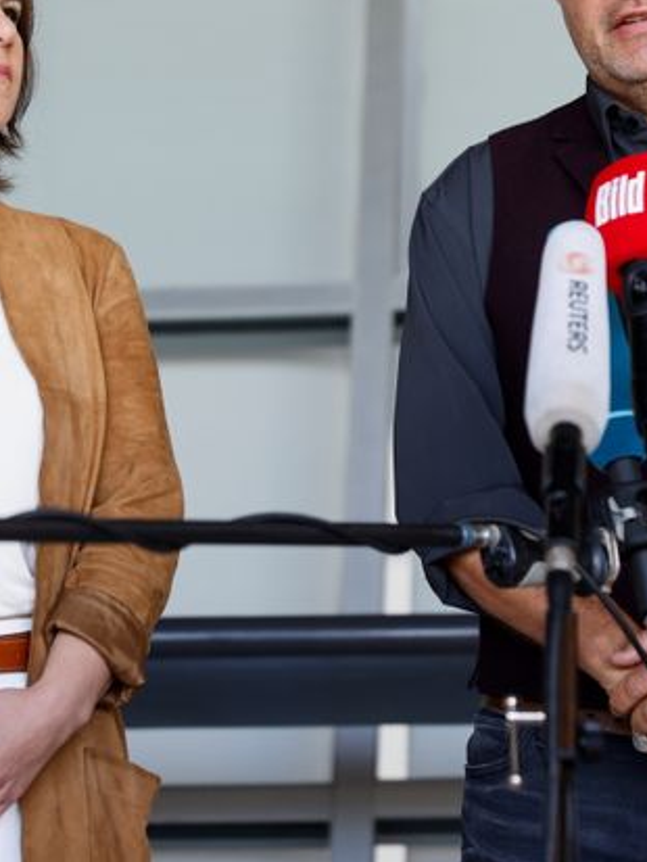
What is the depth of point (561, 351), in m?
1.396
